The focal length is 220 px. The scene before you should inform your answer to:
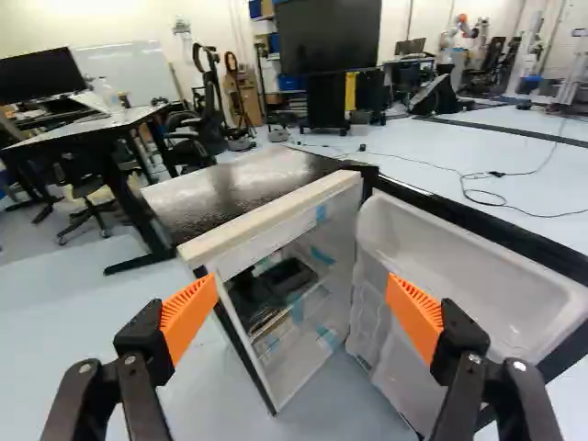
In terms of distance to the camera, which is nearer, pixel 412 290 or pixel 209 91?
pixel 412 290

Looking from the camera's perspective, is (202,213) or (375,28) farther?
(375,28)

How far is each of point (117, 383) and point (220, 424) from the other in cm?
94.9

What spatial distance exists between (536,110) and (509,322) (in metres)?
6.156

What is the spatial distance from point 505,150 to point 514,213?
1610 millimetres

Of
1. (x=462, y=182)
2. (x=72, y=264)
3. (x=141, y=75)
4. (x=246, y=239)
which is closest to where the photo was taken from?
(x=246, y=239)

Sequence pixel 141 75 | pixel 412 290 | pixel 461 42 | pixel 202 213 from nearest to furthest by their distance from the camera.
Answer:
pixel 412 290, pixel 202 213, pixel 141 75, pixel 461 42

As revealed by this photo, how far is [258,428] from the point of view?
76.0cm

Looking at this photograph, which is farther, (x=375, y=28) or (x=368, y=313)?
(x=375, y=28)

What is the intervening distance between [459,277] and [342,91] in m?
3.928

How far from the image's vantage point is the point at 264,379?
617 millimetres

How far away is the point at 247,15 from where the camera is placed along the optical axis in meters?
3.750

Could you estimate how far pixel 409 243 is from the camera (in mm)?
483

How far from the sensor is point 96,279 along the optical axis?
4.685 ft

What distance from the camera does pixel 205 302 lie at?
16.2 centimetres

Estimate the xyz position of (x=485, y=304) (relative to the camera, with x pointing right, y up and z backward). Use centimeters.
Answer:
(32.2, -13.2, -38.3)

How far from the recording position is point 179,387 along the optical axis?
0.881m

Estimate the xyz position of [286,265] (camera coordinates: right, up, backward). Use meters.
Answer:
(-0.066, -0.140, -0.853)

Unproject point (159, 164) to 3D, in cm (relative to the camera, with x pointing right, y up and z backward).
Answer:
(-215.9, 97.7, -326.5)

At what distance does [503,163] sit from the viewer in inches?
93.65

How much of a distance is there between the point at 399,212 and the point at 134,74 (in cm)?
494.0

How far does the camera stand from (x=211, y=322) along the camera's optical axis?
1.095 metres

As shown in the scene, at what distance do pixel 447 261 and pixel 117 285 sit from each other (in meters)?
1.763
